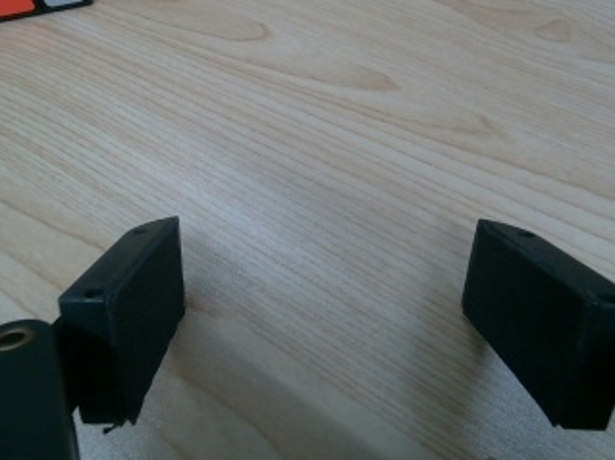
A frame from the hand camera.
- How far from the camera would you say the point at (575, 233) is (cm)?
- 11.7 cm.
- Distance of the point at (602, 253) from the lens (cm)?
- 11.5 cm from the camera.
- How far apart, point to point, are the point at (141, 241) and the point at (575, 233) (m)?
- It's about 0.111 m.
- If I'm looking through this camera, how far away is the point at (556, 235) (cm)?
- About 11.7 cm from the camera.
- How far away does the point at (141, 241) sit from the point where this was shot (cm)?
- About 7.3 cm from the camera.
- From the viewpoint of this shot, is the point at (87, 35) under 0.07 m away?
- Nope
